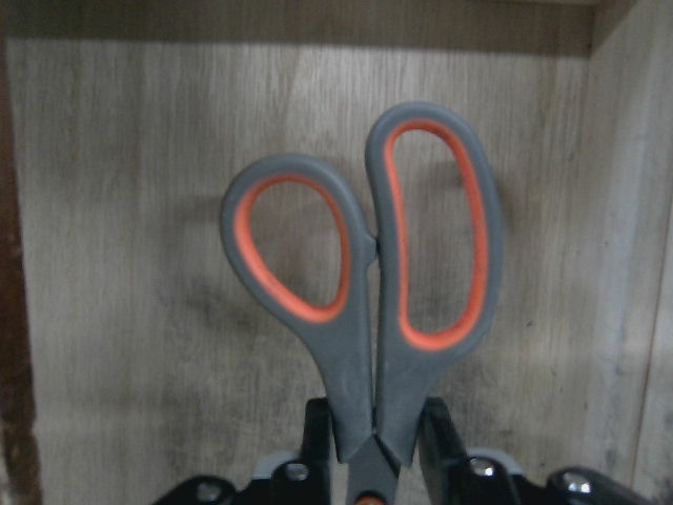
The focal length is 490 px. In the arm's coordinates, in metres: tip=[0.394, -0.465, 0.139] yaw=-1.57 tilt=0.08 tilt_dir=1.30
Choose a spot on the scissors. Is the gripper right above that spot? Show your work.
Scissors: pixel (374, 439)
Spot straight below the gripper: (374, 429)
Offset right in the image ≈ 0.001 m
Offset up in the image ≈ 0.006 m (measured in the arm's xy plane; from this camera angle, the point appears below the landing spot)
Image right, in the arm's axes = (cos(yaw), sin(yaw)) = (cos(-1.57), sin(-1.57)) = (0.001, -1.000)
Image up, in the arm's axes = (-sin(yaw), cos(yaw)) = (1.000, 0.001)
Move = offset right × image right + offset up × image up = 0.001 × (0.001, -1.000) + 0.006 × (1.000, 0.001) = (0.006, -0.001) m
New position = tip + move = (0.394, -0.465) + (0.006, -0.001) = (0.400, -0.466) m
Distance to move = √(0.006² + (-0.001)²) = 0.006 m
Lined up (within 0.02 m)? 0.006 < 0.02, so yes
